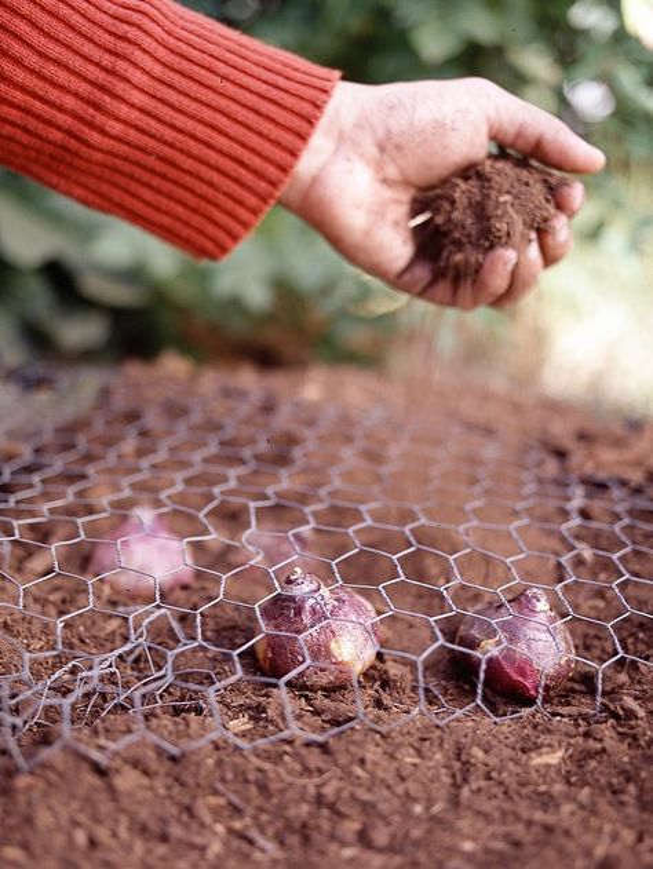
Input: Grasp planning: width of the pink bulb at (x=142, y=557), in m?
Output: 0.051 m
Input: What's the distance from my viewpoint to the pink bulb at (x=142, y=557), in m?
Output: 0.726 m
